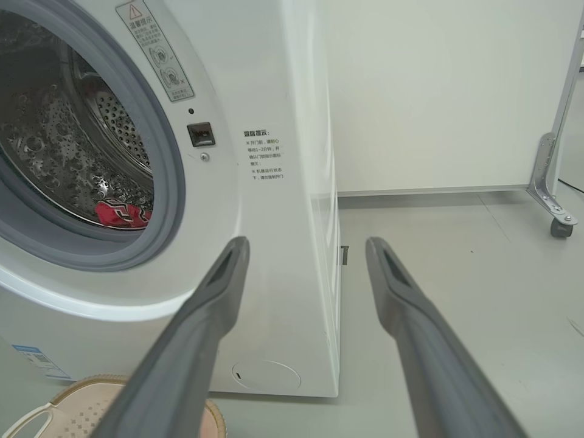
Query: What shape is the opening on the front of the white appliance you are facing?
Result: The opening is round.
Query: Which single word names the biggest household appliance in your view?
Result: Washer
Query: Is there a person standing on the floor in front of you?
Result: No, nobody is there.
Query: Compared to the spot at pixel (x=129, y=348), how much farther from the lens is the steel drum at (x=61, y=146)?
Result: about 5 in
